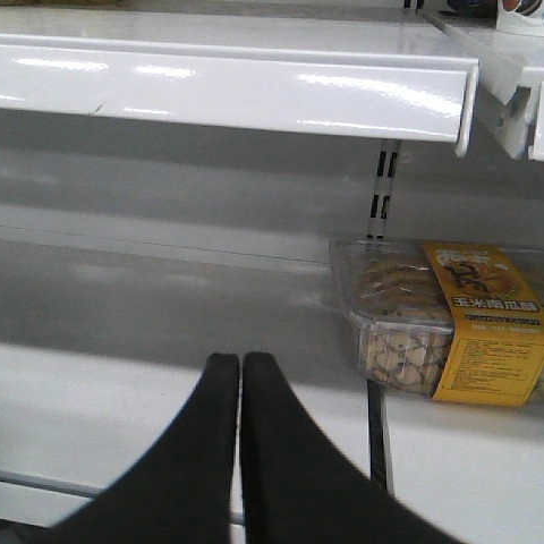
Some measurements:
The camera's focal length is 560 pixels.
With respect to the fingers, the yellow label @ [503, 342] is located on the right.
For the fingertips to be even with the yellow label @ [503, 342], the arm must advance twenty-six centimetres.
